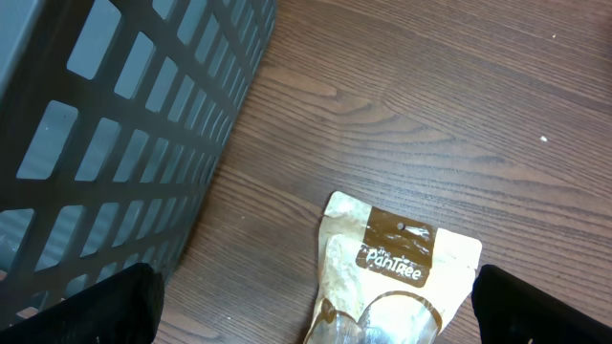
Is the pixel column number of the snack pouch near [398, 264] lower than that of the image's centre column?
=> no
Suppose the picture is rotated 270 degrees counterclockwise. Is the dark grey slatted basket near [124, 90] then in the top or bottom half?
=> top
